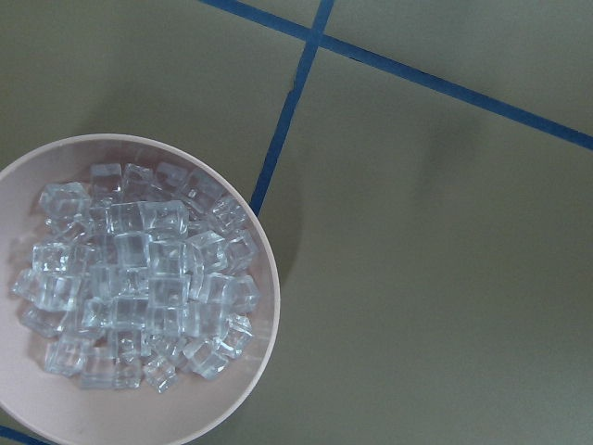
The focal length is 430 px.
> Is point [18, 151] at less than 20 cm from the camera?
No.
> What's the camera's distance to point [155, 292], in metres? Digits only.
0.301
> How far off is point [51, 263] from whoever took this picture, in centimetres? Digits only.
29.7
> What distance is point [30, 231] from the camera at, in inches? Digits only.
12.0
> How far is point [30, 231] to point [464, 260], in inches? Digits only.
13.2
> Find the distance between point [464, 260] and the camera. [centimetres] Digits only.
36.0
